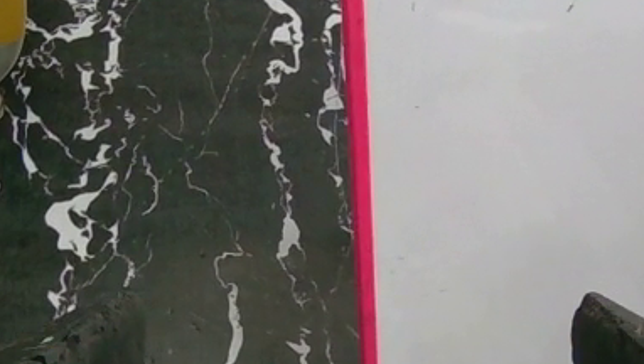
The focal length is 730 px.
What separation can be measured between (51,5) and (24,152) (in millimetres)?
113

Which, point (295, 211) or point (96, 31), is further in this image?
point (96, 31)

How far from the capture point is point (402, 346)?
11.17 inches

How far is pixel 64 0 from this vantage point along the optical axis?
50.0 centimetres

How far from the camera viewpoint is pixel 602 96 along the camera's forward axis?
27.7cm

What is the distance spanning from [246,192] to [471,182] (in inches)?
8.45

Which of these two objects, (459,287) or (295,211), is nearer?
(459,287)

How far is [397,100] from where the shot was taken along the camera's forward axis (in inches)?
9.37

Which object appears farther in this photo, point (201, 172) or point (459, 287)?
point (201, 172)

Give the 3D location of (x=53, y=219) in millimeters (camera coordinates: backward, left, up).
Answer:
(-422, 152, -22)

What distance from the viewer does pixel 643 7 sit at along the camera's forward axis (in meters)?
0.27

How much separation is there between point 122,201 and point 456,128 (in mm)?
248

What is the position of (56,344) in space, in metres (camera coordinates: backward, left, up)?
(-0.110, 0.039, -0.024)

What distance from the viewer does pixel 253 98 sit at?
0.49m

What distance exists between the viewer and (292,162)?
472 millimetres

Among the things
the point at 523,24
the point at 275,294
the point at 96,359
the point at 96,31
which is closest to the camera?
the point at 96,359

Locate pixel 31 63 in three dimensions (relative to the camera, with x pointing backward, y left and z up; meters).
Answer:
(-0.471, 0.181, 0.074)

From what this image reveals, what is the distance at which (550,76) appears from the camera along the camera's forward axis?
261mm

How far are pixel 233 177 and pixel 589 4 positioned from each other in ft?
0.85

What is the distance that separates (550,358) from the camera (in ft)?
1.08

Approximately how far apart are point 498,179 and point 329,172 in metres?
0.21

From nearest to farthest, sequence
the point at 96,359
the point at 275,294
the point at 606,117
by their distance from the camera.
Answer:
the point at 96,359 → the point at 606,117 → the point at 275,294

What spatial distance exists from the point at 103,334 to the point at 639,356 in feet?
0.29
